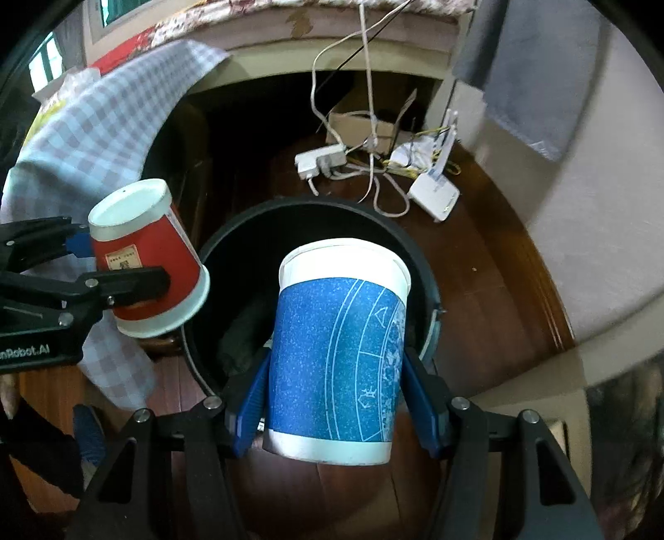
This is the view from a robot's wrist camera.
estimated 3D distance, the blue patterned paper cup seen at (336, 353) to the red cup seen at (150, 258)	10.7 centimeters
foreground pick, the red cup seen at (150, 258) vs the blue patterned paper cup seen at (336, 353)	the blue patterned paper cup
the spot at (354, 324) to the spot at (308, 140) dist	80.1 centimeters
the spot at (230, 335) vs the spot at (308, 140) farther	the spot at (308, 140)
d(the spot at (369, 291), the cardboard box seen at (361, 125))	69.5 centimeters
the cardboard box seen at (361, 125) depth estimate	61.4 centimeters
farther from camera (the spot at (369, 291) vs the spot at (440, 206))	the spot at (440, 206)
